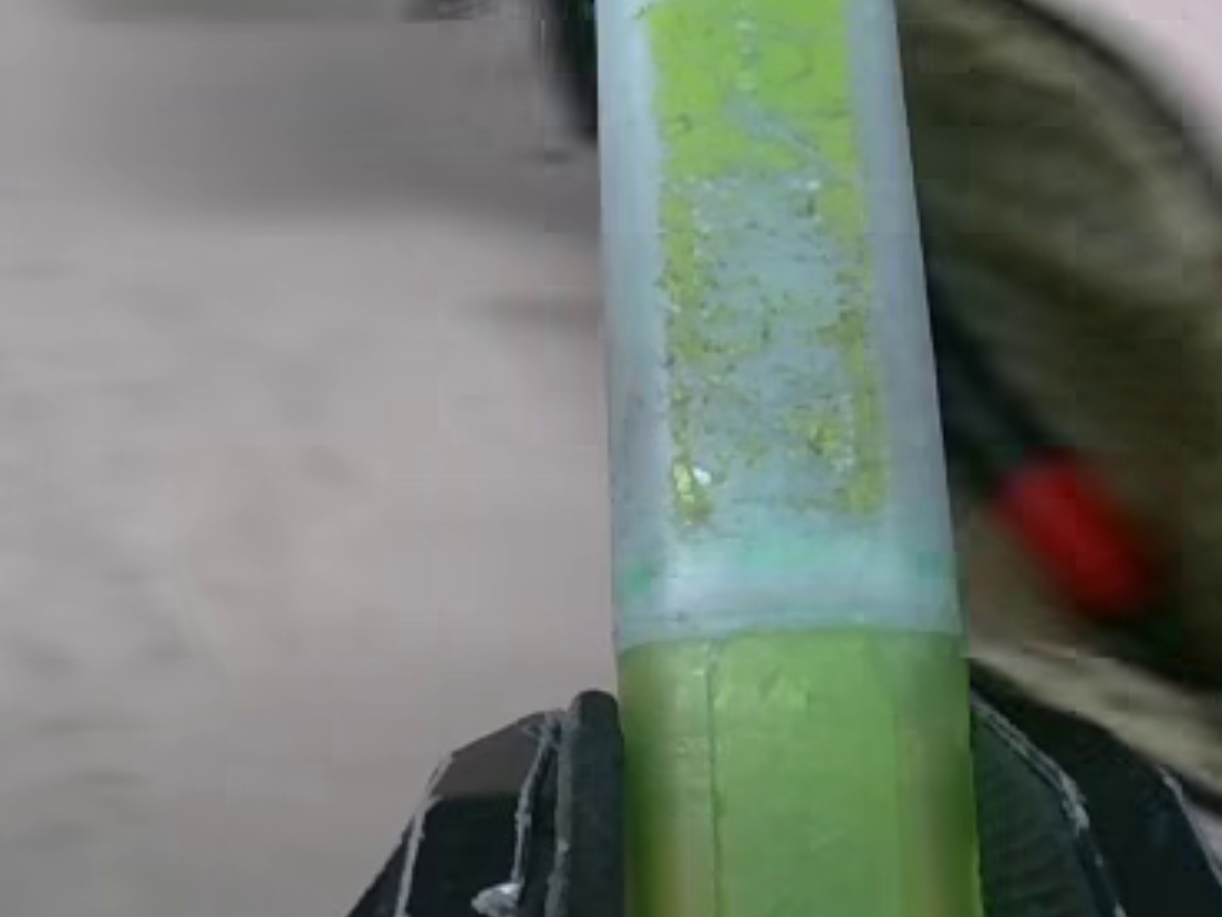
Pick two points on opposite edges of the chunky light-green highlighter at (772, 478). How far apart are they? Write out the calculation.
Physical span ≈ 2.5 cm
Endpoints: (612, 488), (944, 468)
Span in the image = √((944 − 612)² + (488 − 468)²) = 333 px
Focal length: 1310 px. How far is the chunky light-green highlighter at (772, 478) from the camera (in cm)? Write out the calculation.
Distance = focal length × physical span / span in the image = 1310 × 2.5 / 333 = 9.8 cm
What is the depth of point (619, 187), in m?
0.105
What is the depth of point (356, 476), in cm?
22.4
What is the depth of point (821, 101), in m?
0.104
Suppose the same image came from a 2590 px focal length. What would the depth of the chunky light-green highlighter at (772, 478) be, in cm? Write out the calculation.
Distance = focal length × physical span / span in the image = 2590 × 2.5 / 333 = 19.4 cm
